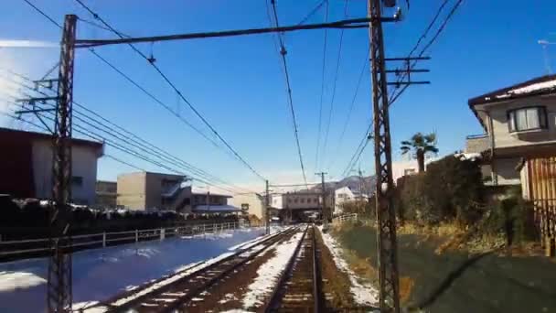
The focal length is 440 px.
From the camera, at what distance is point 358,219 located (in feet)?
147

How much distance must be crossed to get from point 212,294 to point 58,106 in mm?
7329

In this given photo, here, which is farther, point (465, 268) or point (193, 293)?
point (193, 293)

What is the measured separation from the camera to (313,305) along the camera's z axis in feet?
40.9

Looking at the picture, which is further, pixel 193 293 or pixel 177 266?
pixel 177 266

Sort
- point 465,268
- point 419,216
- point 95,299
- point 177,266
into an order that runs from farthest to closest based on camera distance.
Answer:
point 177,266, point 419,216, point 95,299, point 465,268

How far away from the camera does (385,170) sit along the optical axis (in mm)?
10727

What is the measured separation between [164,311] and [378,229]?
19.3 feet

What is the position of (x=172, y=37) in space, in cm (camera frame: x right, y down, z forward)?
(-250, -280, 1049)

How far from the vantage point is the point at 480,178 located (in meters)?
15.5

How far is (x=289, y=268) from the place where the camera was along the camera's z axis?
21547 mm

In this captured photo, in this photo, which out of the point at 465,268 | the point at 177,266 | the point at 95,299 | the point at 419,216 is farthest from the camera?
the point at 177,266

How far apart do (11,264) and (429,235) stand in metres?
13.9

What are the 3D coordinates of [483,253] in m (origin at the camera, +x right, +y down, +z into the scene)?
(4.69, 2.22, 10.12)

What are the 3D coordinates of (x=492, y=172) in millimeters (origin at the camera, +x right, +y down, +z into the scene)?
(12306, 918, 25438)

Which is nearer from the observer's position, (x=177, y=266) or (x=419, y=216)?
(x=419, y=216)

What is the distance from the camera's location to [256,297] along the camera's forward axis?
13.5 metres

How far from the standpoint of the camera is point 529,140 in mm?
23719

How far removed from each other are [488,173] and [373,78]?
71.2ft

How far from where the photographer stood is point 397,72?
1289 cm

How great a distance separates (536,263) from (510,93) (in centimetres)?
1875

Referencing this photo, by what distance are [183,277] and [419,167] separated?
2159 cm

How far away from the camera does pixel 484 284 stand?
332 inches
